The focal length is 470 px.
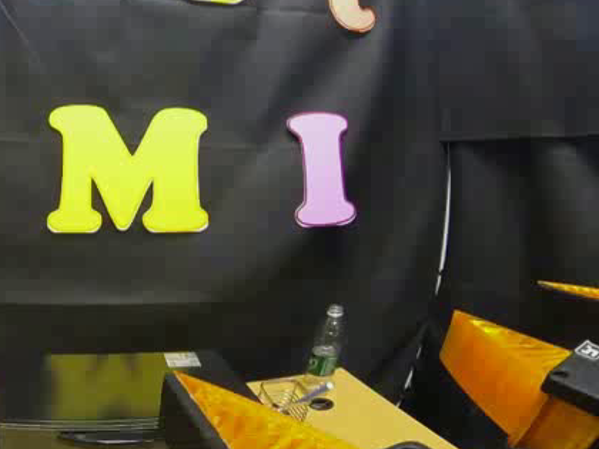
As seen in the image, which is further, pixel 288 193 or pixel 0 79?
pixel 288 193

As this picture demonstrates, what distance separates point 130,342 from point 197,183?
0.37 meters

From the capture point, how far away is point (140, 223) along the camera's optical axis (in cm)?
78.8

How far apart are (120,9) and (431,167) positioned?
0.84 metres

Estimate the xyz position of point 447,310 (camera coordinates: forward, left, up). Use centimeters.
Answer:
(114.9, -41.3, -24.5)

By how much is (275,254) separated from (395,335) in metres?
0.45

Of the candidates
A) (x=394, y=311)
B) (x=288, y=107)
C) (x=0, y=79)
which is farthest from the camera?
(x=394, y=311)

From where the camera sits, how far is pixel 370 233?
1.06 m

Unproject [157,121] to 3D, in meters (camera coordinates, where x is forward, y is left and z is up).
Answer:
(0.794, 0.256, 0.217)

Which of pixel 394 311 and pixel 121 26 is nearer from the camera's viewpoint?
pixel 121 26

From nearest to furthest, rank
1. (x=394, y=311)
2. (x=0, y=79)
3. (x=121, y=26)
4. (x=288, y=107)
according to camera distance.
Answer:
(x=0, y=79) < (x=121, y=26) < (x=288, y=107) < (x=394, y=311)

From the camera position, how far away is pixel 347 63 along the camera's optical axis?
101.5 cm

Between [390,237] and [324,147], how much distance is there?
0.29 m

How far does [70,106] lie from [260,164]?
39.1 centimetres

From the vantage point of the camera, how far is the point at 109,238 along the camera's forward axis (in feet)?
2.49

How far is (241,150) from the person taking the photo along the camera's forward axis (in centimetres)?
88.4

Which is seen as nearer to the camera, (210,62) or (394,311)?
(210,62)

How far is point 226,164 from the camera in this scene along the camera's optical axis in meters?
0.87

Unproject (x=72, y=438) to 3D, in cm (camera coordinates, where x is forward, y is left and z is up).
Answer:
(35.8, 18.9, -24.2)

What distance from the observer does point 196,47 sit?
2.720ft

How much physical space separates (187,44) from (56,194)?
0.42 m

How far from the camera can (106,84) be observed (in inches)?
29.14

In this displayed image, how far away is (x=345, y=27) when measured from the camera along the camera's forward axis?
40.07 inches
